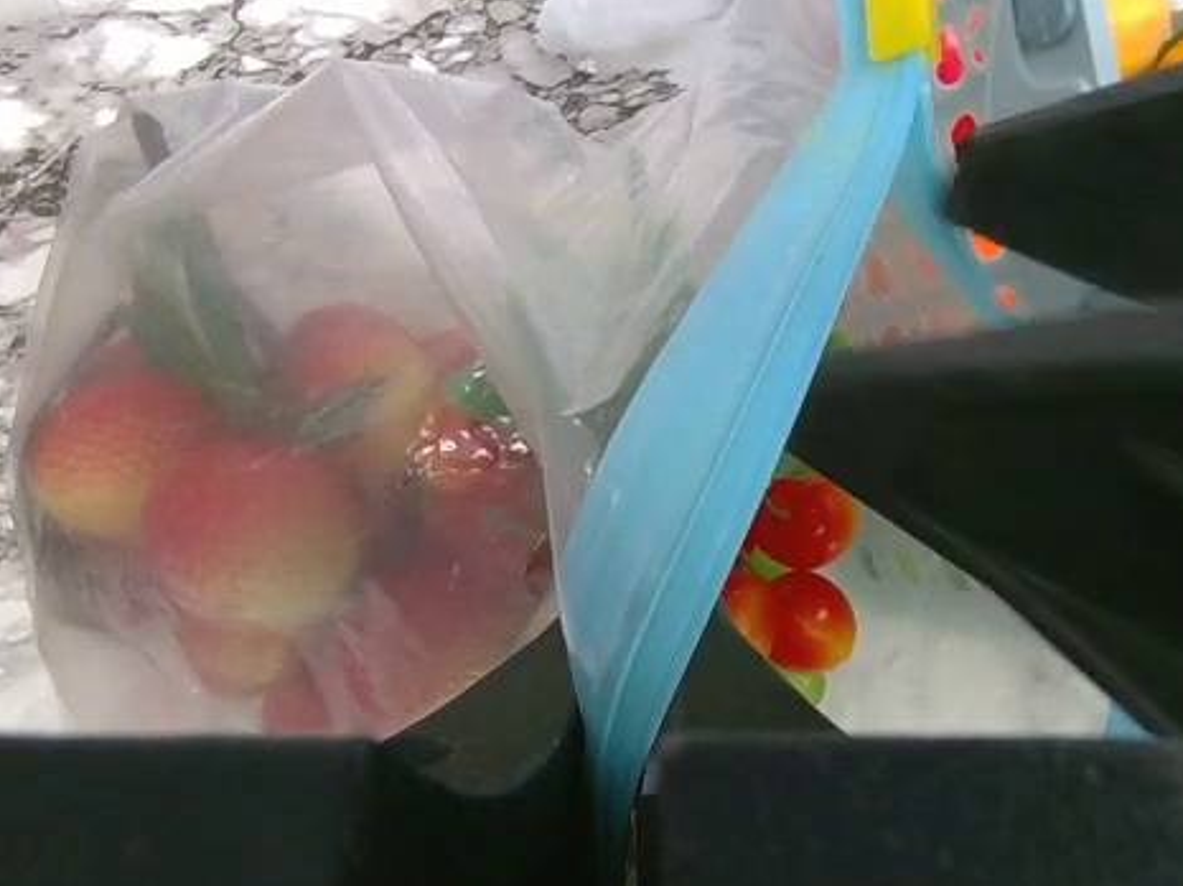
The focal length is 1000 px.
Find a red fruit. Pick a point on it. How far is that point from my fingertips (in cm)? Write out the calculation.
Where the fingertips would meet: pixel (650, 565), depth ≈ 14.9 cm
Red fruit: pixel (115, 434), depth ≈ 22.7 cm
Ahead = object depth - fingertip depth = 22.7 - 14.9 = 7.8 cm
Right of the fingertips ≈ -12.7 cm
Down from the fingertips ≈ -2.0 cm
Total distance = √(ahead² + right² + down²) = √(7.8² + (-12.7)² + (-2.0)²) = 15.0 cm
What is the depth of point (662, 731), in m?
0.080
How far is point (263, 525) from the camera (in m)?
0.224
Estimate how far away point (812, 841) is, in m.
0.031
